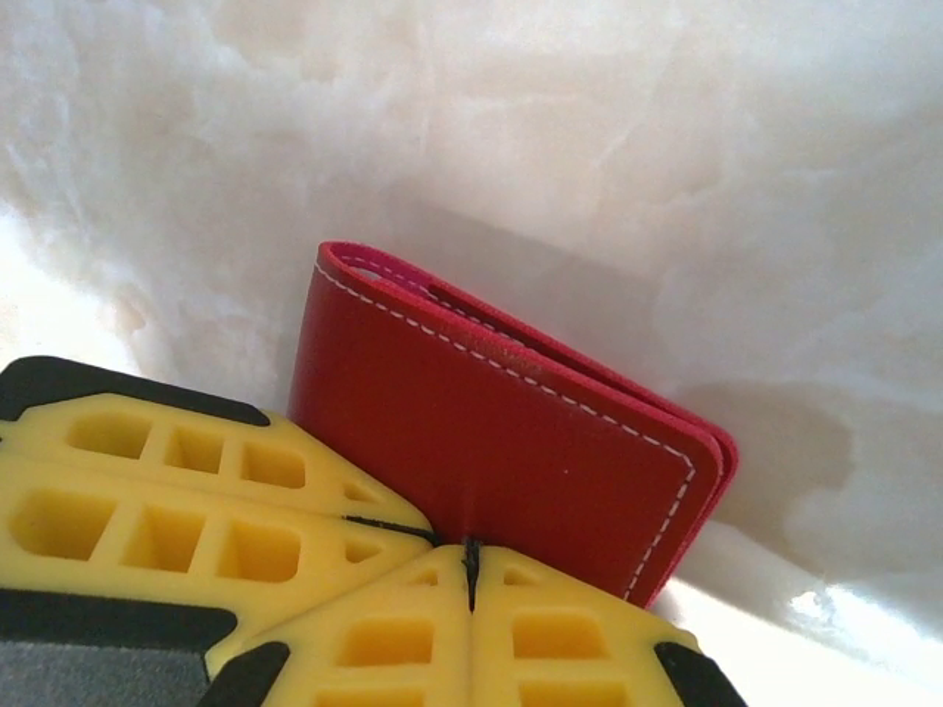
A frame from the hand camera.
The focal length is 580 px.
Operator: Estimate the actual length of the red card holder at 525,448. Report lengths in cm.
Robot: 7.2 cm.
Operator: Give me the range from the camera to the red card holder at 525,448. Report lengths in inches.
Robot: 3.3 in.
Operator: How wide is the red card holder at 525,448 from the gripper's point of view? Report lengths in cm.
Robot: 3.7 cm.
